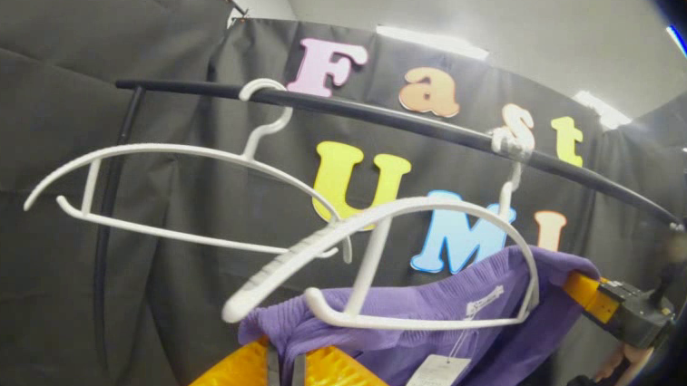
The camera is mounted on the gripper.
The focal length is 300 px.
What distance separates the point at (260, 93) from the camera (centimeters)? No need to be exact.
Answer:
About 27 cm.
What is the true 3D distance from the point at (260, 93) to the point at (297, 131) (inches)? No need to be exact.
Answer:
About 31 in.
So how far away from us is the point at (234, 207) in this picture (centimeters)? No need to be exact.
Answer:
About 94 cm.
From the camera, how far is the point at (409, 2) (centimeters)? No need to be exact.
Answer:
About 223 cm.
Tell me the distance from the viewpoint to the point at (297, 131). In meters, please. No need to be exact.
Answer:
About 1.04 m.
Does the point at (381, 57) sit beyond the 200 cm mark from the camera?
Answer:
No.
